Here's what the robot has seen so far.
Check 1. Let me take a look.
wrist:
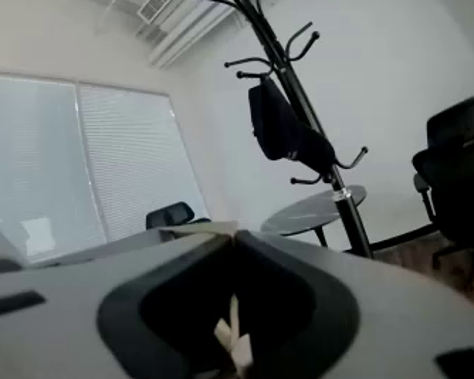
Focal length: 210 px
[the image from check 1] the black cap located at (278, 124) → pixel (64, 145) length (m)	1.72
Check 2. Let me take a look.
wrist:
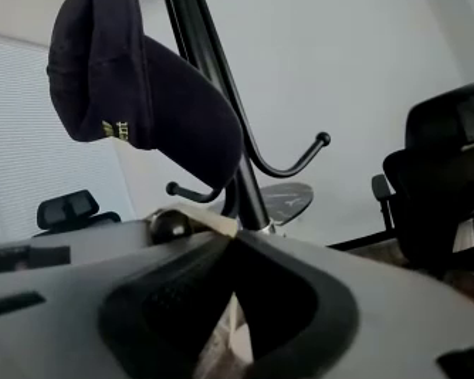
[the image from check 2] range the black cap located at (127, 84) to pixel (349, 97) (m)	1.58
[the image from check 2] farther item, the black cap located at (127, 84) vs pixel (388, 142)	pixel (388, 142)
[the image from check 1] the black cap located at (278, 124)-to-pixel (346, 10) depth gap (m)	0.90
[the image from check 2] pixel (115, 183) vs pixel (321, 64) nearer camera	pixel (321, 64)
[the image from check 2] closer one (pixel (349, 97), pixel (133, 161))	pixel (349, 97)
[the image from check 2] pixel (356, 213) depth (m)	1.54
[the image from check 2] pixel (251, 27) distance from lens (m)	1.39
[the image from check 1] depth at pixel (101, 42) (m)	1.72
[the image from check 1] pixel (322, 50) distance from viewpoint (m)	1.59
